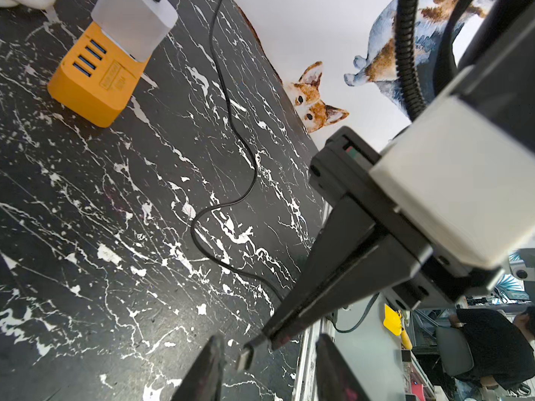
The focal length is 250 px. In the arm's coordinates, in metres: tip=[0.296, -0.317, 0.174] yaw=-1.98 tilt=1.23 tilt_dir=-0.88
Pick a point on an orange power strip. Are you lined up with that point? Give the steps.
Orange power strip: at (94, 82)
Spot straight below the gripper: (94, 354)
Error right in the image ~ -0.070 m
Error up in the image ~ 0.180 m
Image right, in the arm's axes = (cos(yaw), sin(yaw)) = (cos(-1.98), sin(-1.98)) = (-0.398, -0.917)
Image up, in the arm's axes = (-sin(yaw), cos(yaw)) = (0.917, -0.398)
Move = error right * image right + error up * image up = -0.070 * (-0.398, -0.917) + 0.180 * (0.917, -0.398) = (0.193, -0.007) m
Target = tip + move = (0.296, -0.317) + (0.193, -0.007) = (0.489, -0.324) m
Distance to move = sqrt(0.193**2 + (-0.007)**2) = 0.193 m
Lined up (within 0.02 m)? 0.193 >= 0.02, so no
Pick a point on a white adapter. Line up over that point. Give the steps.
White adapter: at (135, 19)
Spot straight below the gripper: (94, 354)
Error right in the image ~ -0.068 m (measured in the arm's xy plane; from this camera angle, the point appears right of the landing spot)
Error up in the image ~ 0.232 m
Image right, in the arm's axes = (cos(yaw), sin(yaw)) = (cos(-1.98), sin(-1.98)) = (-0.398, -0.917)
Image up, in the arm's axes = (-sin(yaw), cos(yaw)) = (0.917, -0.398)
Move = error right * image right + error up * image up = -0.068 * (-0.398, -0.917) + 0.232 * (0.917, -0.398) = (0.240, -0.030) m
Target = tip + move = (0.296, -0.317) + (0.240, -0.030) = (0.536, -0.347) m
Distance to move = sqrt(0.240**2 + (-0.030)**2) = 0.242 m
Lined up already (within 0.02 m)? 0.242 >= 0.02, so no
